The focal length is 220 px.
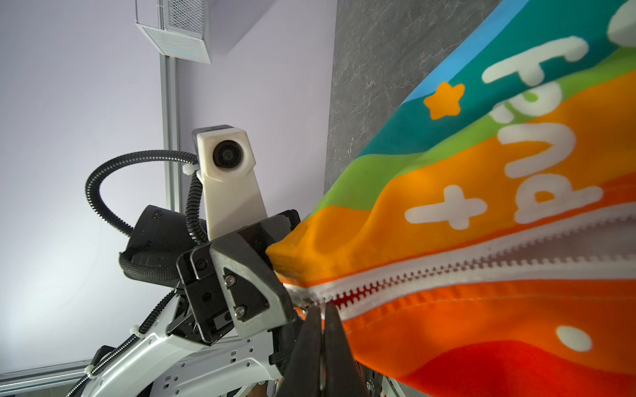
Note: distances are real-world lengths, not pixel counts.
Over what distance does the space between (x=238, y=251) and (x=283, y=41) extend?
0.60 m

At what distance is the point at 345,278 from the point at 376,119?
0.30 meters

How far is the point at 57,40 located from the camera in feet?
1.50

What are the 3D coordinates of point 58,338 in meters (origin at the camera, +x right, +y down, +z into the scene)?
(-0.648, 0.340, 0.550)

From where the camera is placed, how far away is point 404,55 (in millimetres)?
296

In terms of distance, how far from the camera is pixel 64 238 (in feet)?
1.69

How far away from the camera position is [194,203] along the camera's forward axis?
184mm

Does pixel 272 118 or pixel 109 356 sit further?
pixel 272 118

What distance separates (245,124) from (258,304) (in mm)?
528

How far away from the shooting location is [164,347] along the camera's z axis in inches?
10.53

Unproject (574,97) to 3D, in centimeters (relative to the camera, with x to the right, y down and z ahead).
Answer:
(11.0, -3.8, 9.6)

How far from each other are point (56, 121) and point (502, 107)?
0.76 meters

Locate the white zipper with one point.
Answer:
(447, 268)

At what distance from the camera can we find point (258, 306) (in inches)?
5.84

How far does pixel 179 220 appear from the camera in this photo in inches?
9.03

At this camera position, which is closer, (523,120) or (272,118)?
(523,120)

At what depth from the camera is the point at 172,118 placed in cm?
52.6

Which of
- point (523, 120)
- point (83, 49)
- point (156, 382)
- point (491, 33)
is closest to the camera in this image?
point (523, 120)
